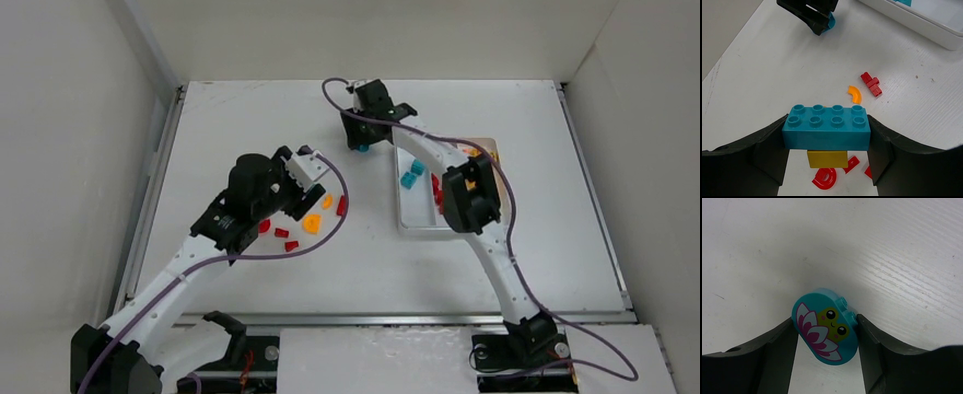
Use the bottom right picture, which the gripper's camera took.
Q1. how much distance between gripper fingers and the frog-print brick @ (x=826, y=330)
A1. 2.5 centimetres

